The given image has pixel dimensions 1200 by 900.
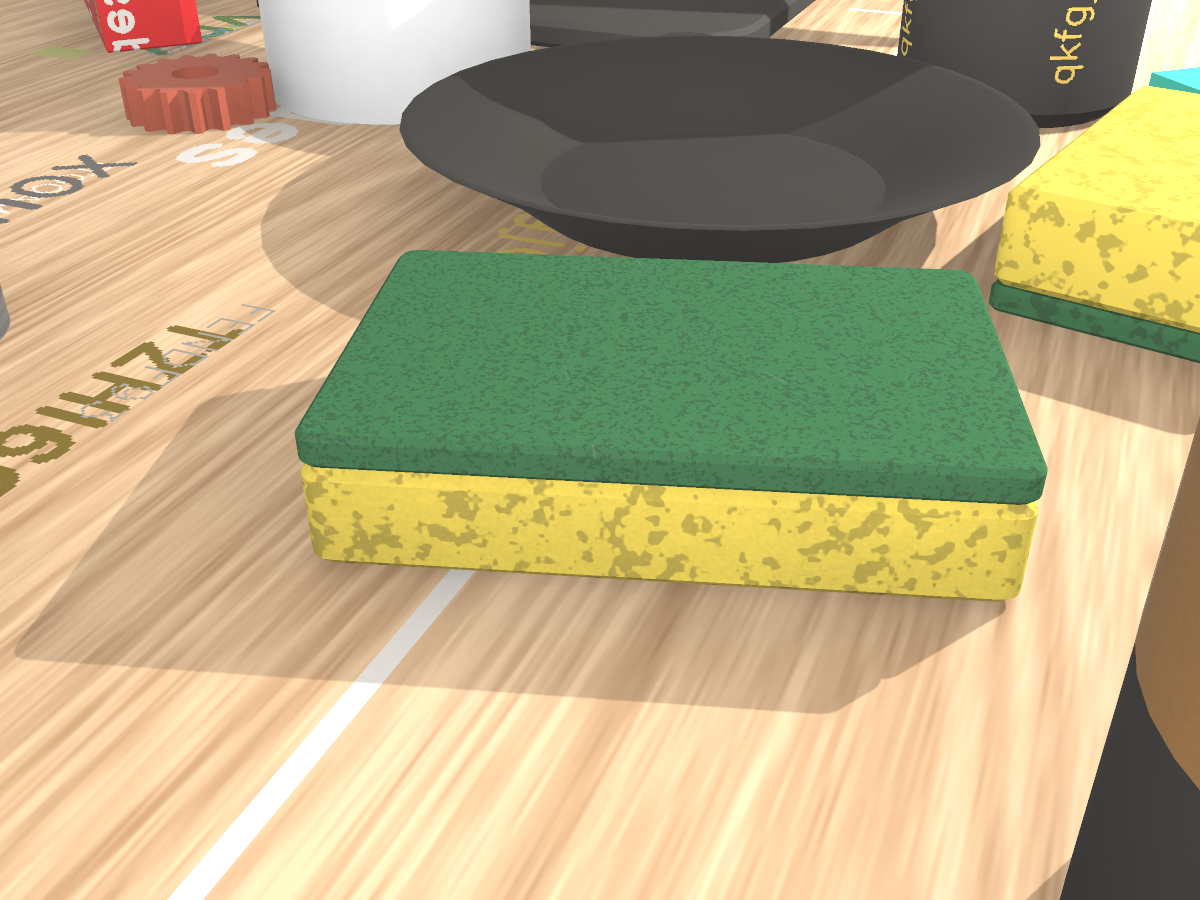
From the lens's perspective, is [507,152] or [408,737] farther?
[507,152]

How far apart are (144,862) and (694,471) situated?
0.088 m

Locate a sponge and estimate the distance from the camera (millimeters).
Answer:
[677, 426], 184 millimeters

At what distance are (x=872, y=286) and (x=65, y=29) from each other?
403mm

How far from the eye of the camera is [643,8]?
480mm

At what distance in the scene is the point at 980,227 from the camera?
315 mm

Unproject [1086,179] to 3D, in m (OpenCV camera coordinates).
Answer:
(0.103, -0.057, 0.263)

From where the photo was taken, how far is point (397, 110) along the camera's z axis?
0.387m

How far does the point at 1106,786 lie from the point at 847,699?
0.050m

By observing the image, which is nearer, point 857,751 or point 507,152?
point 857,751

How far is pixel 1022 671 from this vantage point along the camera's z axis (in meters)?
0.174

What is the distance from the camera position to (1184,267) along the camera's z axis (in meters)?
0.245

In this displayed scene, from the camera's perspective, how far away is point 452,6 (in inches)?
14.83

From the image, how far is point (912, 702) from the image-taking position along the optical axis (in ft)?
0.555

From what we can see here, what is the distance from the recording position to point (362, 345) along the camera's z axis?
20.7 centimetres

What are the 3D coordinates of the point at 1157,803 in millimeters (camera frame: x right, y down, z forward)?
(49, 31, 110)

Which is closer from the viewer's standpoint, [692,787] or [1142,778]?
[1142,778]

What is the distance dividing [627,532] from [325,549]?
48mm
